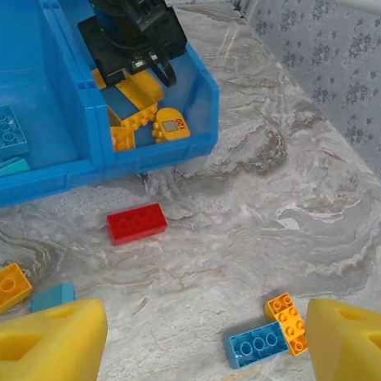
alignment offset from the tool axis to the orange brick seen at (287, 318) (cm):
right 9.4 and down 21.0
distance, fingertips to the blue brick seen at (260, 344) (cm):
28.7
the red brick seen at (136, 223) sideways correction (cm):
left 7.9
